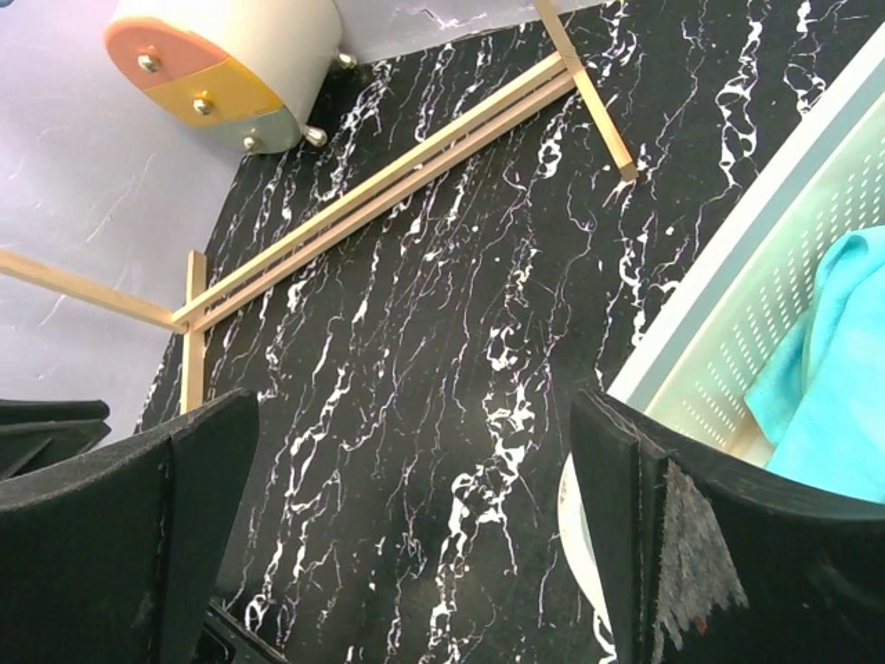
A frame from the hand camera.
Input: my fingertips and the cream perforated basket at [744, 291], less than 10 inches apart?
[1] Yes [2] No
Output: 1
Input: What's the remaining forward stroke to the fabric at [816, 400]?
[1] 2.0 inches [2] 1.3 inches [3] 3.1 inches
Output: 1
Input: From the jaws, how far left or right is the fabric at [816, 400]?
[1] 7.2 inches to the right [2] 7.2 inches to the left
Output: 1
